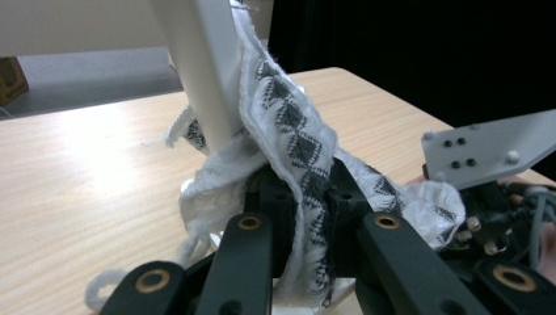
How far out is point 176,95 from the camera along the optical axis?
465mm

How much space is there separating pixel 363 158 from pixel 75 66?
231.3 cm

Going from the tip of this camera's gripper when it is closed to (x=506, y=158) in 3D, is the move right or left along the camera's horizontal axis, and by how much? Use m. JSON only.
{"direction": "right", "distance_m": 0.107}

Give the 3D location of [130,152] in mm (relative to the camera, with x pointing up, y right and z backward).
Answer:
(6, -177, -340)

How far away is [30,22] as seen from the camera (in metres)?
1.169

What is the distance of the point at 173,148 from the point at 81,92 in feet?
5.868

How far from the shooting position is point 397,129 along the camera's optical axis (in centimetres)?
47.1

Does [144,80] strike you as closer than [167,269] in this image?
No

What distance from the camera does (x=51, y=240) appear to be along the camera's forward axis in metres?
0.240

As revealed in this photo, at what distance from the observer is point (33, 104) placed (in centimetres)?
156.1

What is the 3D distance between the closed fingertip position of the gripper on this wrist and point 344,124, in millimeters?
369

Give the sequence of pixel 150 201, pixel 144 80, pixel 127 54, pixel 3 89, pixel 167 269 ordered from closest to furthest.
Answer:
pixel 167 269, pixel 150 201, pixel 3 89, pixel 144 80, pixel 127 54

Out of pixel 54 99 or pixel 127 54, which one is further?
pixel 127 54

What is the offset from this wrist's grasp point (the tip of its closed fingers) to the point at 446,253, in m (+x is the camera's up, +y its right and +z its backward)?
(-0.050, 0.091, -0.055)

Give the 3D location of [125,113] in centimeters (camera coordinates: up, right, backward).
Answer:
(6.3, -21.8, -40.3)

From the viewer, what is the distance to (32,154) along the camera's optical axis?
31.6 cm

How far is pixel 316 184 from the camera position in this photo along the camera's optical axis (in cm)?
8.5

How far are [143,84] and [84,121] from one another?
1725 millimetres

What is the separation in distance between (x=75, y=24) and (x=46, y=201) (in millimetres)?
1348

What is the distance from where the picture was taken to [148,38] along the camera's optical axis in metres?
1.457

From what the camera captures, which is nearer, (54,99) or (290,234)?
(290,234)

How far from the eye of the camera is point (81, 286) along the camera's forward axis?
0.214 m

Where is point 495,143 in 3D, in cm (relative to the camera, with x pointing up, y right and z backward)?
(0.8, 11.8, -15.4)

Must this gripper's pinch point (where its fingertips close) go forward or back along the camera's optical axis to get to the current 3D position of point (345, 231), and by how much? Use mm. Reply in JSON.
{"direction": "back", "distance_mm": 34}

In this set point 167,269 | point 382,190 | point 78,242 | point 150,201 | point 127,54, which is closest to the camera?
point 167,269

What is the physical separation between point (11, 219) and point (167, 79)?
196.1cm
